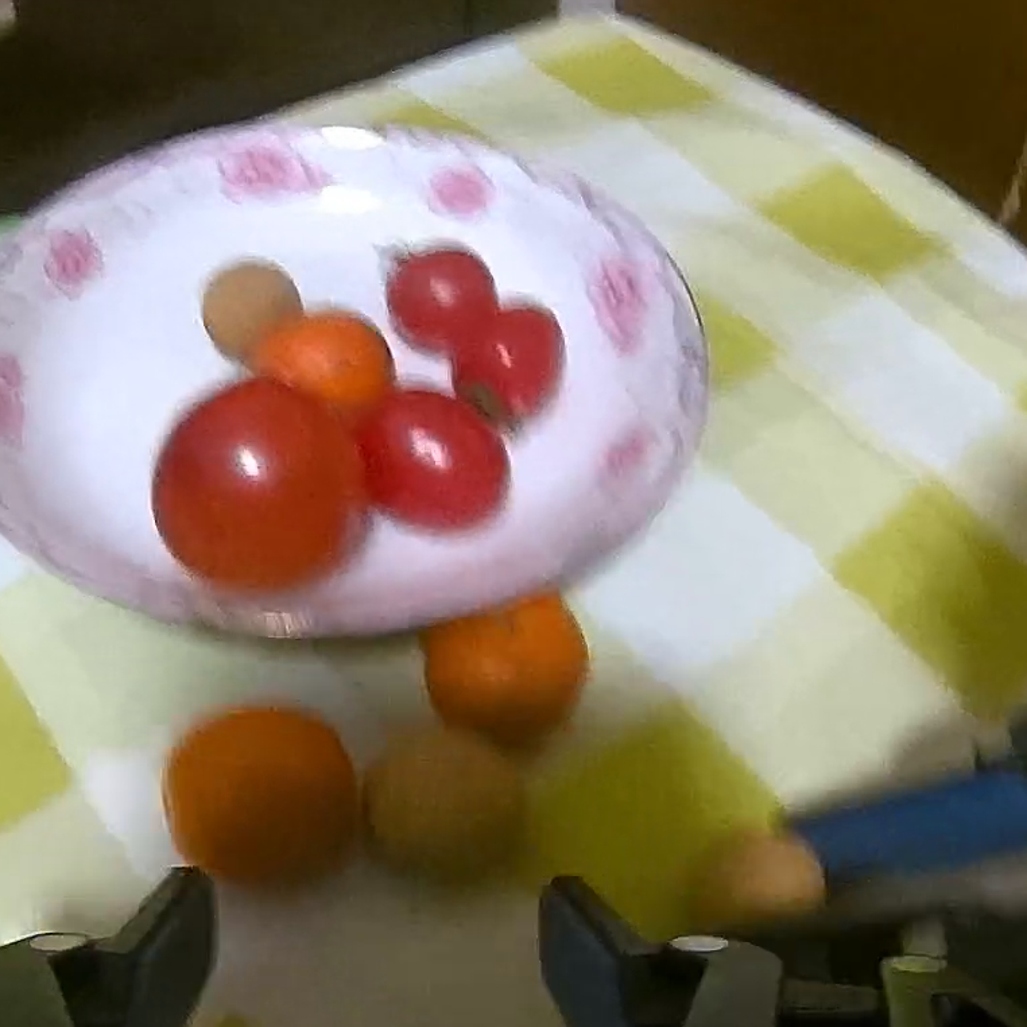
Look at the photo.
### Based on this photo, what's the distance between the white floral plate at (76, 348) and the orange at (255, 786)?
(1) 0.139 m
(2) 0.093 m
1

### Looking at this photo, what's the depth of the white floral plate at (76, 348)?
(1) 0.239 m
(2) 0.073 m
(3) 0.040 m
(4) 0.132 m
1

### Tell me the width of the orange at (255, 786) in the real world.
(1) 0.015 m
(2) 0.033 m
2

